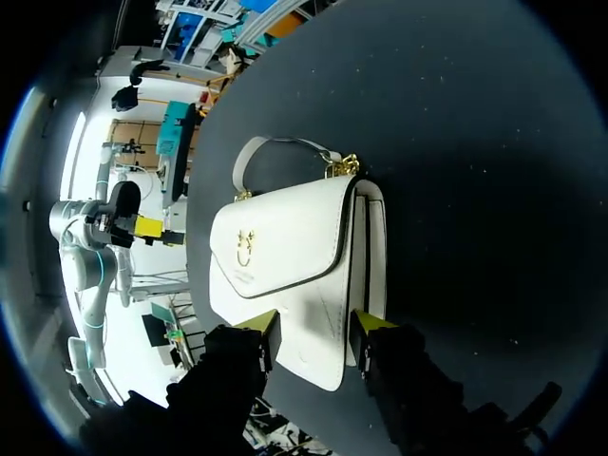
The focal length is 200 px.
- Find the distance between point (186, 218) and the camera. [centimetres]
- 60.1 centimetres
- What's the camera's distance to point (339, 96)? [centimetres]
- 15.9 centimetres
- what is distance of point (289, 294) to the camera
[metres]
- 0.124 metres
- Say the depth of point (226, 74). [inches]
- 87.4 inches
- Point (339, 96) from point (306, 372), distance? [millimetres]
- 232 millimetres
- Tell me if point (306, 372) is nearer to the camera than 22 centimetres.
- yep
